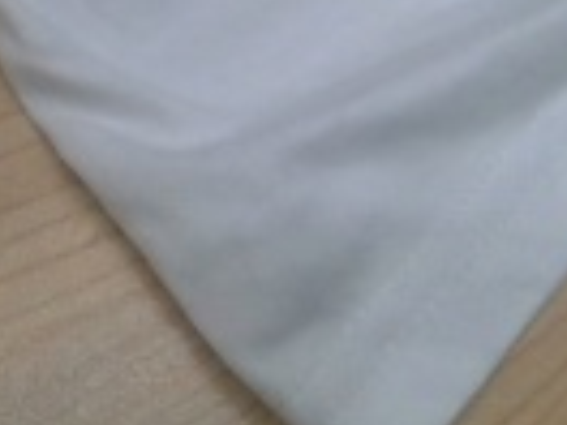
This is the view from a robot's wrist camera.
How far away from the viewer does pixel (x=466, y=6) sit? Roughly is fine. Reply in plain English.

Pixel (x=466, y=6) lies at roughly 0.18 m from the camera.

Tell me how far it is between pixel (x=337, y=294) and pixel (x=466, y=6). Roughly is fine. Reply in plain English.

distance from pixel (x=337, y=294) to pixel (x=466, y=6) is roughly 0.06 m

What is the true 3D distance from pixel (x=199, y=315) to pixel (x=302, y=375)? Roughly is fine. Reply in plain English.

Taking depth into account, pixel (x=199, y=315) and pixel (x=302, y=375) are 0.02 m apart.

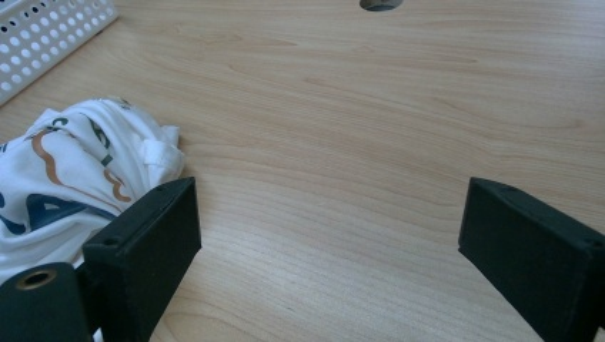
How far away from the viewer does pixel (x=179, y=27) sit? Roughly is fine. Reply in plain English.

Pixel (x=179, y=27) lies at roughly 0.40 m from the camera.

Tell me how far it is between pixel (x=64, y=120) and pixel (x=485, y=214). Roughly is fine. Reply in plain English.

distance from pixel (x=64, y=120) to pixel (x=485, y=214) is roughly 0.22 m

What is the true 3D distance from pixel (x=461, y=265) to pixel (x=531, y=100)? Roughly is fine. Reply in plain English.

Taking depth into account, pixel (x=461, y=265) and pixel (x=531, y=100) are 0.15 m apart.

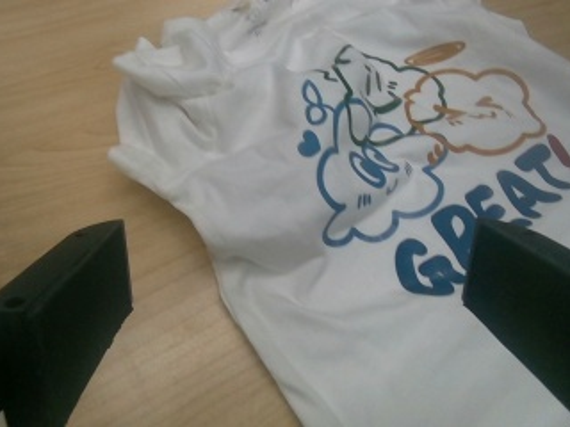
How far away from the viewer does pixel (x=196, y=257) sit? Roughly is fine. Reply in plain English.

Pixel (x=196, y=257) lies at roughly 0.20 m from the camera.

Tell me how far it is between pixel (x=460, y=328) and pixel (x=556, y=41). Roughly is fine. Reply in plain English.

distance from pixel (x=460, y=328) to pixel (x=556, y=41) is roughly 0.29 m

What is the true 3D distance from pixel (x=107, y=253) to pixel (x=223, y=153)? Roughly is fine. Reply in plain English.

Taking depth into account, pixel (x=107, y=253) and pixel (x=223, y=153) are 0.15 m apart.

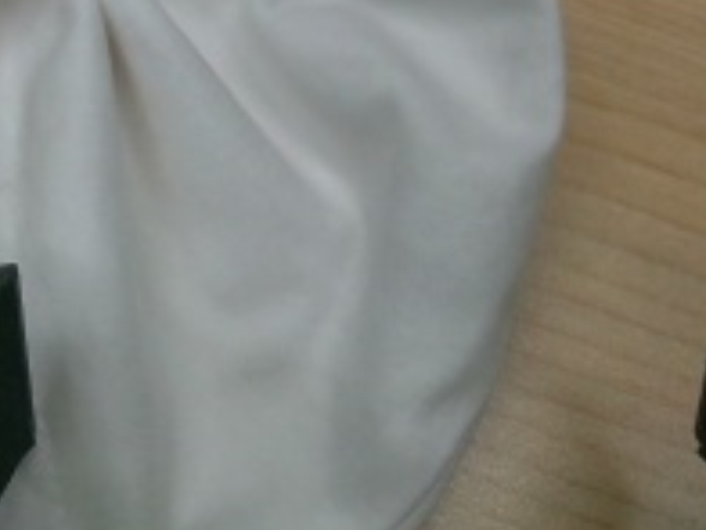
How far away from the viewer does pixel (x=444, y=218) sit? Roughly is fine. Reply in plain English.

Pixel (x=444, y=218) lies at roughly 0.12 m from the camera.

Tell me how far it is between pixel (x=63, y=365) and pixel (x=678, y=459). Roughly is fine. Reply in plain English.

distance from pixel (x=63, y=365) to pixel (x=678, y=459) is roughly 0.09 m

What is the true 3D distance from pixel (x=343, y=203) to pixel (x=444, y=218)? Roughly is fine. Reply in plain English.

Taking depth into account, pixel (x=343, y=203) and pixel (x=444, y=218) are 0.02 m apart.

